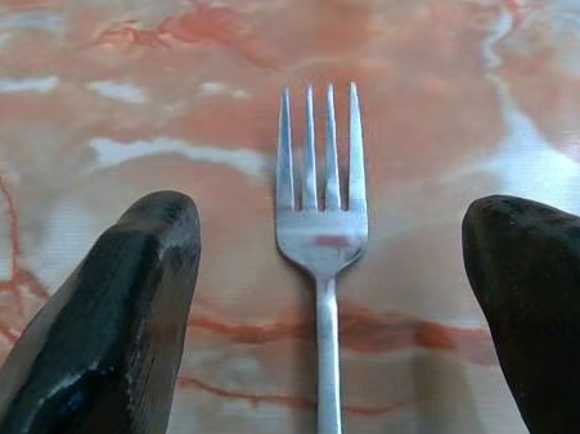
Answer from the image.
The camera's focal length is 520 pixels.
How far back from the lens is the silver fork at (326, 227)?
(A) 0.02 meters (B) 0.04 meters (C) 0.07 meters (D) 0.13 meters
D
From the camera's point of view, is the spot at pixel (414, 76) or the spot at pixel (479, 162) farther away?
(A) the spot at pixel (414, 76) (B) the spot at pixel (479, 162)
A
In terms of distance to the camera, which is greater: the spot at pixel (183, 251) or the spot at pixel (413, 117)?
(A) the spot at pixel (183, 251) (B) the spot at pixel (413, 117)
B
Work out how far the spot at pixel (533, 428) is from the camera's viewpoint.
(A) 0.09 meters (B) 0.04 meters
A
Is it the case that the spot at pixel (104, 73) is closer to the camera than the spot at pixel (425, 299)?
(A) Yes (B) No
B
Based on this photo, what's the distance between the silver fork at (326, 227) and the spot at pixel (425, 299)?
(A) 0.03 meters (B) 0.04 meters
A
